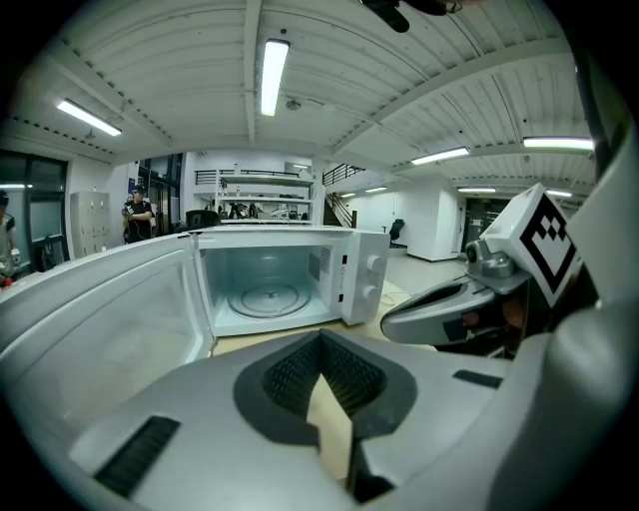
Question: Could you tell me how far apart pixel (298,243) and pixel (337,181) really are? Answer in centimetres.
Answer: 587.7 cm

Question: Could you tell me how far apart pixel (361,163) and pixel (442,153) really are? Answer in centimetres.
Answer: 208.9 cm

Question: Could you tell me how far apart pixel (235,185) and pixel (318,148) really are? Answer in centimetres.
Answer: 211.2 cm

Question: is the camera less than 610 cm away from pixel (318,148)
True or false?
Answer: True

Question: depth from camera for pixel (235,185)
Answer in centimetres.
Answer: 268.6 cm

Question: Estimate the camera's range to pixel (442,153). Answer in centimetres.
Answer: 195.5 cm

